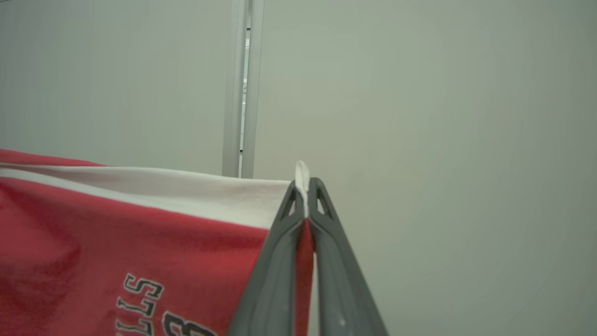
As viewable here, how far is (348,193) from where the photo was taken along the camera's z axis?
1.762 feet

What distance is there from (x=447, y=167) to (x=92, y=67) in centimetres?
98.7

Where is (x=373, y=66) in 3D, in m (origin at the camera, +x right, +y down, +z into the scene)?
(0.181, -0.243, 0.548)

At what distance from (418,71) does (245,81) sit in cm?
42.1

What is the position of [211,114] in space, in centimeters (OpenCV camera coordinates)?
(-22.4, -13.6, 59.1)

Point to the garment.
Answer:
[116, 233]

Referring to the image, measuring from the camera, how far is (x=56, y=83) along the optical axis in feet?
2.15

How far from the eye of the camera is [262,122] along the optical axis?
0.57 meters

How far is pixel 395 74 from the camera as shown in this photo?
540mm

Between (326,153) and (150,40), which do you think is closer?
(326,153)

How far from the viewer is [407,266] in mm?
511

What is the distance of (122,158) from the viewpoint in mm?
619

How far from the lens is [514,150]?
1.630ft

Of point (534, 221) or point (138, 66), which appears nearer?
point (534, 221)

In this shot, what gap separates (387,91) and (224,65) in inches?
16.36

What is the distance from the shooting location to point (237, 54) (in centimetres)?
58.9

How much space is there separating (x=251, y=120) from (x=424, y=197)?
0.45 metres
